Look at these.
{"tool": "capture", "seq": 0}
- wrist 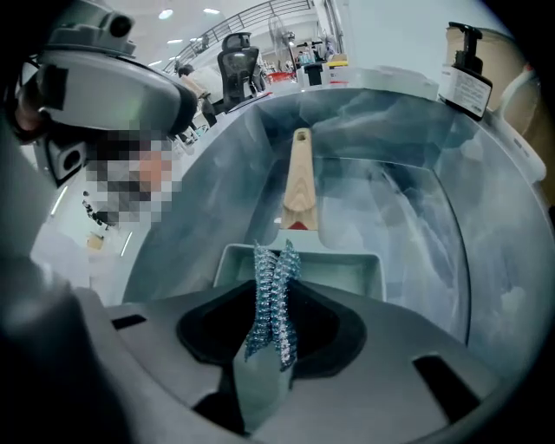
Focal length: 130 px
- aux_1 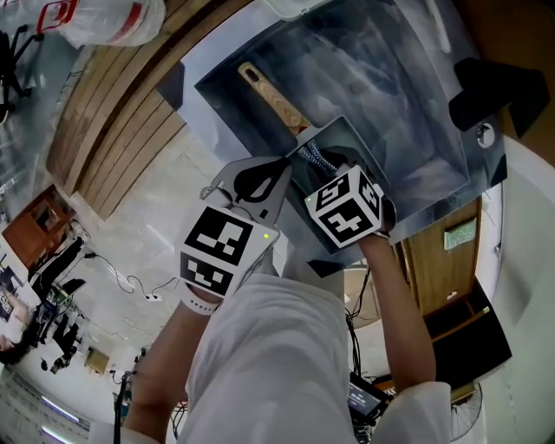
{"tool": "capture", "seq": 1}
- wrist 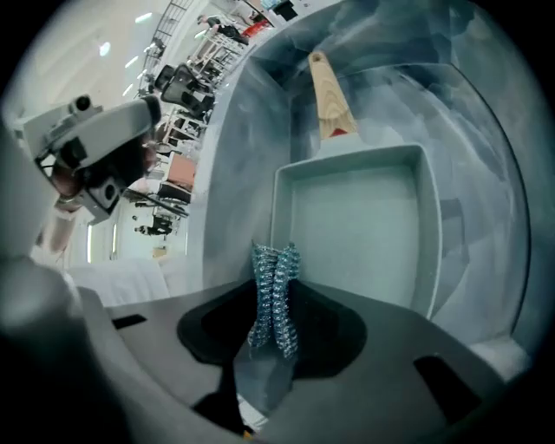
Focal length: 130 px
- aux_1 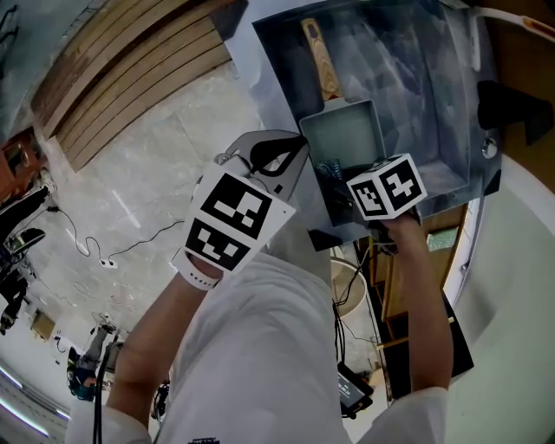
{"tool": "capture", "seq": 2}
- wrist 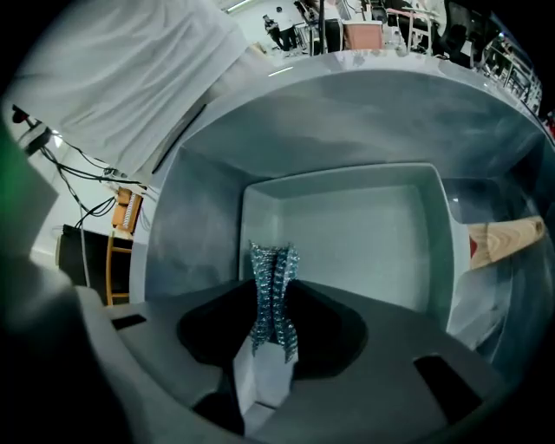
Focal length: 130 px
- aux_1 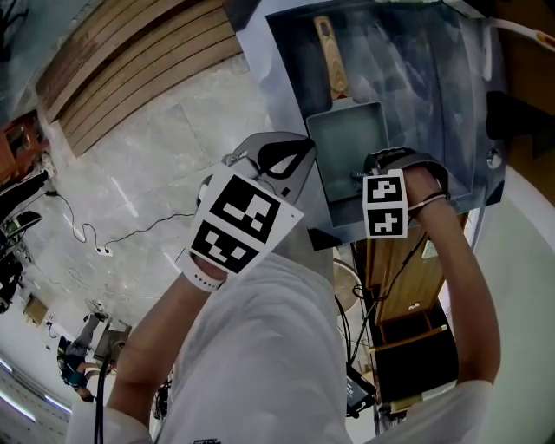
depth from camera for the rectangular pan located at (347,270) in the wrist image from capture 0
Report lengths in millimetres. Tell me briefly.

Roughly 130 millimeters.

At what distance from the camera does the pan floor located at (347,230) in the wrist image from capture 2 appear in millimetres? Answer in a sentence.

The depth is 126 millimeters.

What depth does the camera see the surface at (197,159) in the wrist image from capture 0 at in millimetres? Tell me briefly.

Roughly 105 millimeters.

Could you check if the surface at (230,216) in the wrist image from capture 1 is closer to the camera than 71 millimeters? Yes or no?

No

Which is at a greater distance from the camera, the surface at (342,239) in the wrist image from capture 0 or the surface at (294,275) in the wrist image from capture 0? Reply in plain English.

The surface at (342,239) in the wrist image from capture 0, by depth.

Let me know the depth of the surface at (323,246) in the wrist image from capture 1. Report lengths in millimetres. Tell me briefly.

Depth: 150 millimeters.

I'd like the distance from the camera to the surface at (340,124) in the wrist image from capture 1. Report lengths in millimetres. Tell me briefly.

112 millimeters, roughly.

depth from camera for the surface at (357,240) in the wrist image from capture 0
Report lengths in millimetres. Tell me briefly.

149 millimeters.

